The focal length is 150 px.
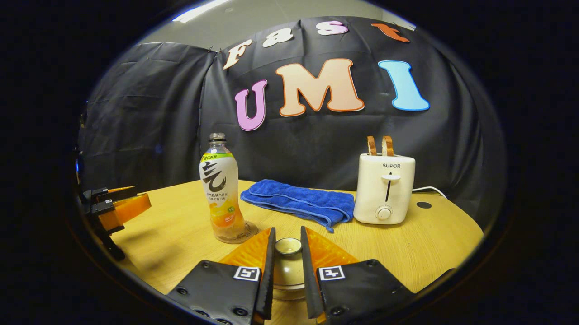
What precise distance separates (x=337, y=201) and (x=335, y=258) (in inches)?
12.54

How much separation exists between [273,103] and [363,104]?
452 millimetres

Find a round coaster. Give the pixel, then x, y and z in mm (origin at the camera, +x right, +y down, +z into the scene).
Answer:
(246, 231), at (-93, 159, 272)

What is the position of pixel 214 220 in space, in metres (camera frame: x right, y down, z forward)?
(-0.143, 0.118, 0.232)

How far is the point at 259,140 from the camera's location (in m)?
0.808

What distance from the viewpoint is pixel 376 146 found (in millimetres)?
521

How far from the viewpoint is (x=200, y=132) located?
0.930m

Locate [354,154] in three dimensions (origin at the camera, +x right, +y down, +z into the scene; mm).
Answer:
(278, -58, 574)

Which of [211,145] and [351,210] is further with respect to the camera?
[351,210]

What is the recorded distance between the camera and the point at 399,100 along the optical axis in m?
0.412

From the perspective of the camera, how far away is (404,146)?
43.6cm

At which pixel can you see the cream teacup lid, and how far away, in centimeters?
(287, 263), 9.2 centimeters

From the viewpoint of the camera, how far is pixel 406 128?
16.68 inches

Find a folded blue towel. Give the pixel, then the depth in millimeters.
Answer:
[299, 203], 381 millimeters

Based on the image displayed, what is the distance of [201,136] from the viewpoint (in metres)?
0.928

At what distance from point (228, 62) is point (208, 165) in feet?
4.052

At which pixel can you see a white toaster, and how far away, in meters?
(384, 189), 0.254 meters

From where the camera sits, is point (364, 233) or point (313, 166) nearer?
point (364, 233)

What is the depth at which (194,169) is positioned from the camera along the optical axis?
92.6 centimetres

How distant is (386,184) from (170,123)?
3.988 ft

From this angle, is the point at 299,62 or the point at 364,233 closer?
the point at 364,233
